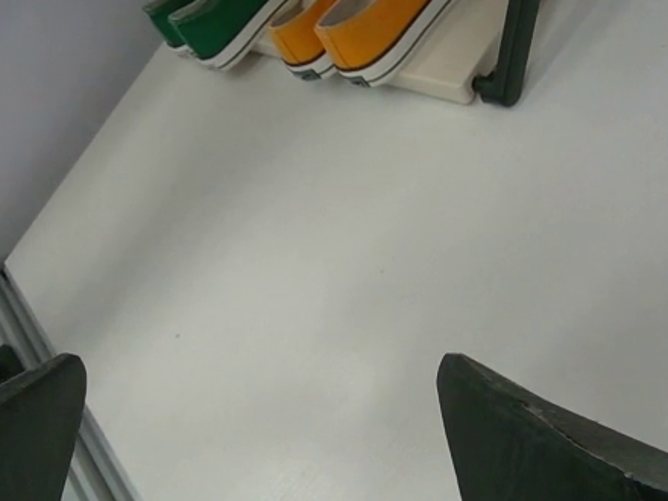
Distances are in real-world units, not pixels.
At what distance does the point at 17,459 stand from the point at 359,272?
0.415 m

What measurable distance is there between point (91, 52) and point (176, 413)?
55.7 cm

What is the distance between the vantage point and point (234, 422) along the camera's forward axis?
505 mm

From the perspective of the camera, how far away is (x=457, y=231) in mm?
479

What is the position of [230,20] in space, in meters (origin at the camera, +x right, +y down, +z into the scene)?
(-0.113, -0.248, 0.648)

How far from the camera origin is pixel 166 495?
508 mm

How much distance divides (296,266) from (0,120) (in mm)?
528

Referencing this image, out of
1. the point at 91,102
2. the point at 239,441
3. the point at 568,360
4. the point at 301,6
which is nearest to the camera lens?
the point at 568,360

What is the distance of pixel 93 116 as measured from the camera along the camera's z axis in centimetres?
86.9

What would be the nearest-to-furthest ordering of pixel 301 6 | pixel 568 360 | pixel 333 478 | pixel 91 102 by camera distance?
pixel 568 360, pixel 333 478, pixel 301 6, pixel 91 102

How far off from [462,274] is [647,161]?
14.4cm

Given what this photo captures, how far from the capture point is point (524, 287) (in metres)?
0.434

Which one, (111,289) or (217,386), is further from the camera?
(111,289)

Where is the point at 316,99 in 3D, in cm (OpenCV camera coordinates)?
(-1.9, -15.5, 62.6)

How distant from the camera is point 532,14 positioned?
0.467 meters

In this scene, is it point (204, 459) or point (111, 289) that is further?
point (111, 289)

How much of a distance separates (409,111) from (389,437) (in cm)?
29.1

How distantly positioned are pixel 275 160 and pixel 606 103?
0.303 meters

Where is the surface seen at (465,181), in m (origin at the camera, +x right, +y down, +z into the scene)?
(0.105, -0.055, 0.496)

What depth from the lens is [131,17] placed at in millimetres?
842

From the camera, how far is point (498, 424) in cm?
11.4

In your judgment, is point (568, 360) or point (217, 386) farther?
point (217, 386)

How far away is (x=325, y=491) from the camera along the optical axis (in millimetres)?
439
